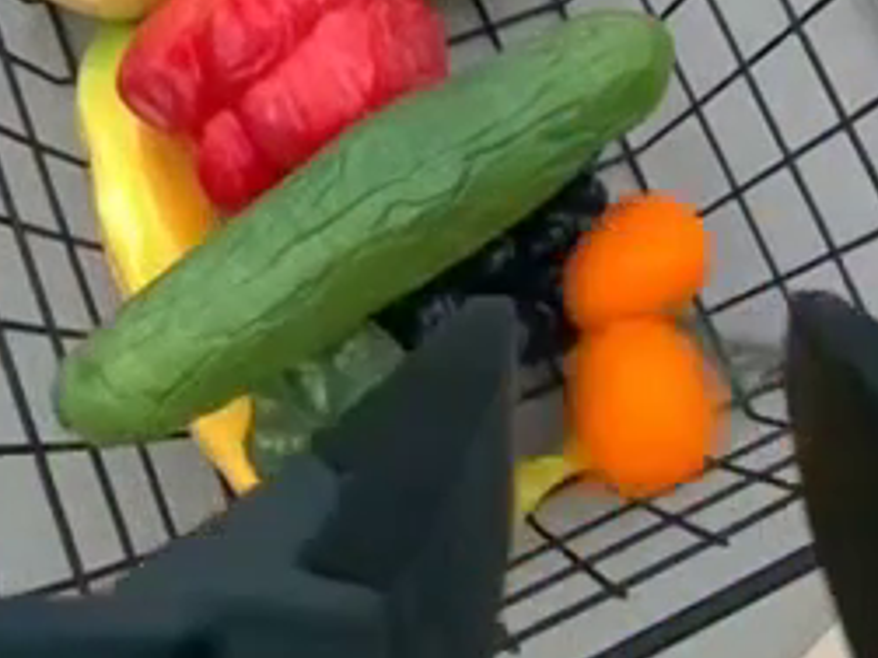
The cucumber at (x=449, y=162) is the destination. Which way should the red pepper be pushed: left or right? right
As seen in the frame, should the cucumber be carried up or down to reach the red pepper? up
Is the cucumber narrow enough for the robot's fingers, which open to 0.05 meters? Yes
